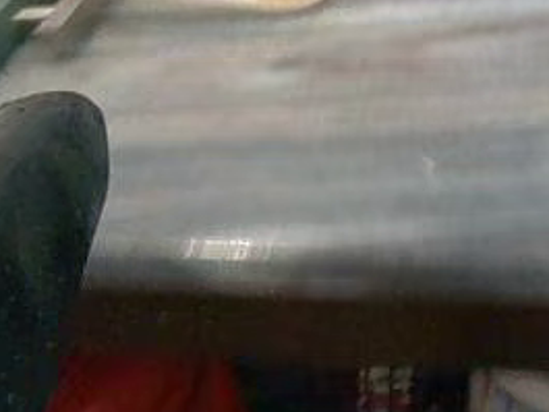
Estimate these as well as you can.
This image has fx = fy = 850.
* **the point at x=320, y=272 camera range:** 26 cm.
* **closer: the point at x=266, y=135 or the point at x=59, y=272:** The point at x=59, y=272.
* **camera depth of the point at x=280, y=237:** 27 cm.
* **camera-to-point at x=324, y=245 distance:** 26 cm.
